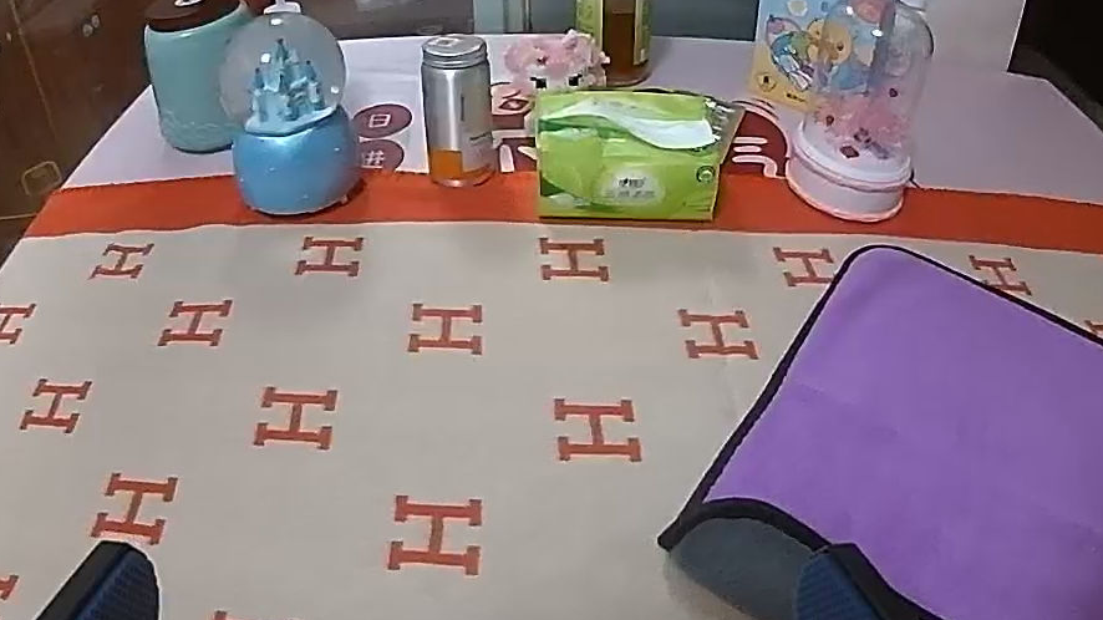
Across, is the green tissue pack at pixel column 614, row 155 bigger than 6 cm? Answer yes or no.
=> yes
In terms of distance to the camera, which is greater: the purple towel at pixel column 940, row 425 or the green tissue pack at pixel column 614, row 155?
=> green tissue pack
